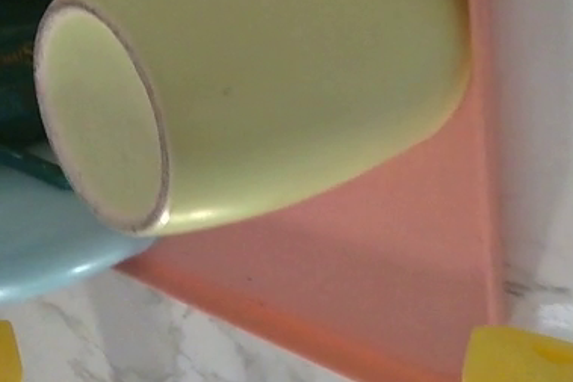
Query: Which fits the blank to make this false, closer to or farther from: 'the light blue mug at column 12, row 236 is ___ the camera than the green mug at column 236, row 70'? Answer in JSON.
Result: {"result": "closer to"}
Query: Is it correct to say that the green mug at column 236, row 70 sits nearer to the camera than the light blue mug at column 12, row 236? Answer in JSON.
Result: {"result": "yes"}
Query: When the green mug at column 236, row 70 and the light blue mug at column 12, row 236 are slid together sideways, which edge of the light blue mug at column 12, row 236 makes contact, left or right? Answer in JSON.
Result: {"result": "right"}
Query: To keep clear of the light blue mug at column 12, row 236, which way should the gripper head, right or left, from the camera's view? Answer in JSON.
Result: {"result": "right"}
